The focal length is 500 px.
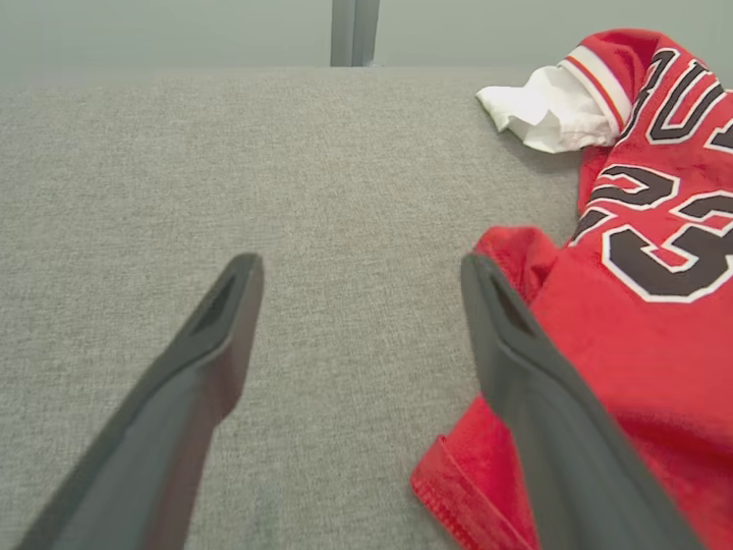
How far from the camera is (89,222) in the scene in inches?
9.23

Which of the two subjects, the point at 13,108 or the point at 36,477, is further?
the point at 13,108

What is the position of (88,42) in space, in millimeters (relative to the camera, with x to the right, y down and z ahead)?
(-352, -294, 597)

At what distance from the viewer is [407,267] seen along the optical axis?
0.768 feet

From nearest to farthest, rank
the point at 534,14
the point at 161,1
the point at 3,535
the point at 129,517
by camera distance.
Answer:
1. the point at 129,517
2. the point at 3,535
3. the point at 161,1
4. the point at 534,14

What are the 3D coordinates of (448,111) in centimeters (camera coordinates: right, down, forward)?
(5.8, -11.6, 35.3)

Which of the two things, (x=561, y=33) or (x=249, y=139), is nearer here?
(x=249, y=139)

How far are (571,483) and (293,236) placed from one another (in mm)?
189

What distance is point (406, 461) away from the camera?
0.578 feet

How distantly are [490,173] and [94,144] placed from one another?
23.4cm

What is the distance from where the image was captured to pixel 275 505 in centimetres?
16.2

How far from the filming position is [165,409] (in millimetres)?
73

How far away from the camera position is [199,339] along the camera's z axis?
0.084 metres

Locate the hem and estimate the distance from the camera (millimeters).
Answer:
(468, 502), 159 millimeters

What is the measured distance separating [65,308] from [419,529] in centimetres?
15.9

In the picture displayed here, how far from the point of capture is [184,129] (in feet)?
0.994

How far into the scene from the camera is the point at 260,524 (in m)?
0.159

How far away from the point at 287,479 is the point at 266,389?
0.033 meters
